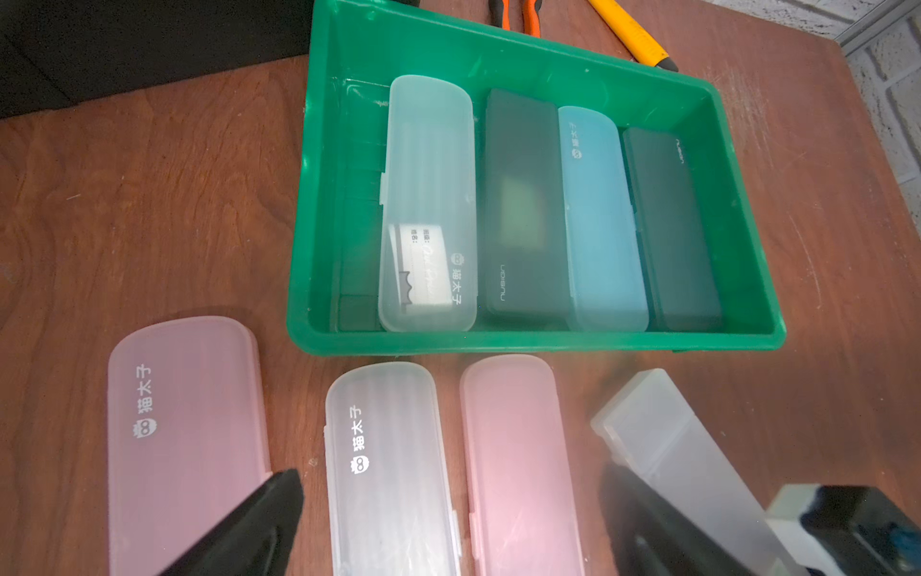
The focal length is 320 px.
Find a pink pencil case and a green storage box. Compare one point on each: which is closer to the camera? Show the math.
Pink pencil case: pixel (523, 502), depth ≈ 22.7 cm
Green storage box: pixel (375, 41), depth ≈ 25.9 cm
Comparison: 22.7 < 25.9
Closer: pink pencil case
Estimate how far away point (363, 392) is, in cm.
21.5
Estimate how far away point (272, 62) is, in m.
0.276
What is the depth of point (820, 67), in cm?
50.3
